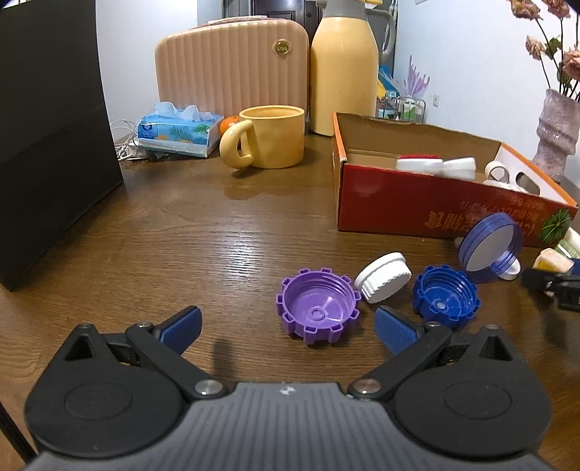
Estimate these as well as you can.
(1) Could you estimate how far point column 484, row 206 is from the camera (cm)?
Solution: approximately 21.5 cm
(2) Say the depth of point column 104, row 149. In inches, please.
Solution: approximately 12.2 in
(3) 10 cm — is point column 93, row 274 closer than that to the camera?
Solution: no
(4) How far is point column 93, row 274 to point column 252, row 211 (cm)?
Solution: approximately 18.2 cm
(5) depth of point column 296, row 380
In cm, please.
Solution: approximately 14.7 cm
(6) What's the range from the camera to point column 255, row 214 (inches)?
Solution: approximately 11.3 in
